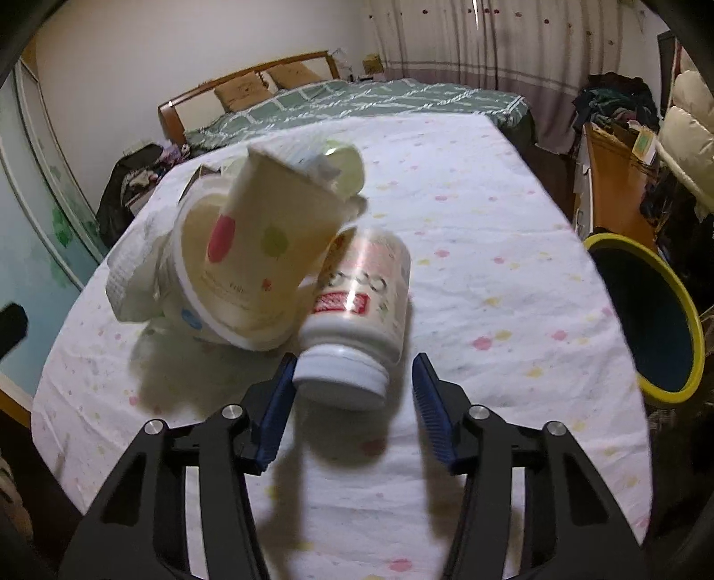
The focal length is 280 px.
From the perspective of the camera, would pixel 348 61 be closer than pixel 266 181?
No

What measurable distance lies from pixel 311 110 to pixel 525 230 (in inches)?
68.82

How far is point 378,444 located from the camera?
0.363ft

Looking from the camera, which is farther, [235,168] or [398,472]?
[235,168]

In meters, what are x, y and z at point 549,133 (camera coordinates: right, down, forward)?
(1.916, -1.552, 1.847)

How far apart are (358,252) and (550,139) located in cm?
300.1

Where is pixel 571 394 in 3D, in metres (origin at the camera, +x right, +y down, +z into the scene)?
(0.114, 0.054, 0.103)

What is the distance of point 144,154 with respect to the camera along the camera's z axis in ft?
4.449

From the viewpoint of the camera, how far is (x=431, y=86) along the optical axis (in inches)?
64.53

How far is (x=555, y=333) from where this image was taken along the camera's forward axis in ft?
0.418

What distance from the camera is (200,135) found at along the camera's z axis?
1.640 m

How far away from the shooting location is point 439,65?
6.947 feet

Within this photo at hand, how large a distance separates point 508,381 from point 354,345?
8.4cm

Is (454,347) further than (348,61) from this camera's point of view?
No

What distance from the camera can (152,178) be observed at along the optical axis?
1.418 meters

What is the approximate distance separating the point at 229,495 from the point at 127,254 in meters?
0.148

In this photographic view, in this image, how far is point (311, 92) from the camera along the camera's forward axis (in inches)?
75.00

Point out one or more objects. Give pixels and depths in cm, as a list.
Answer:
- round white plastic tub (201, 308): 10.1 cm
- red label (362, 312): 10.6 cm
